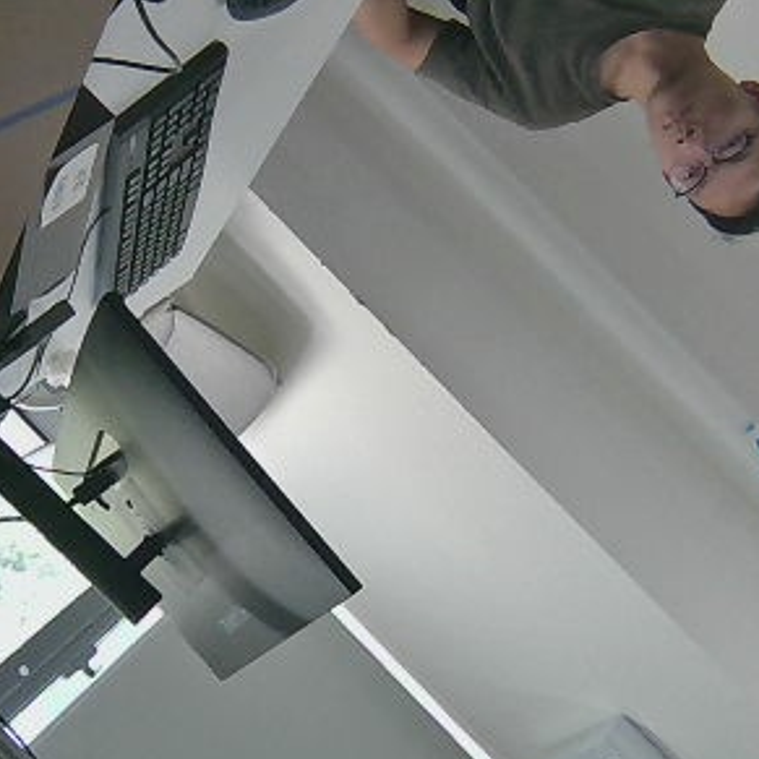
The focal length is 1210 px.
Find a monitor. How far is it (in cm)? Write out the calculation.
Pixel: (163, 478)
Edge pixels: (74, 376), (290, 634)
Size in pixels = √((290 − 74)² + (634 − 376)²) = 336 px
Actual size ≈ 31.0 cm
Depth = focal length × actual size ÷ size in pixels = 1210 × 31.0 ÷ 336 = 111.6 cm
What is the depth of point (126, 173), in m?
1.168
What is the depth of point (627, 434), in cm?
244.8
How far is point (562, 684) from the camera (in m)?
2.623
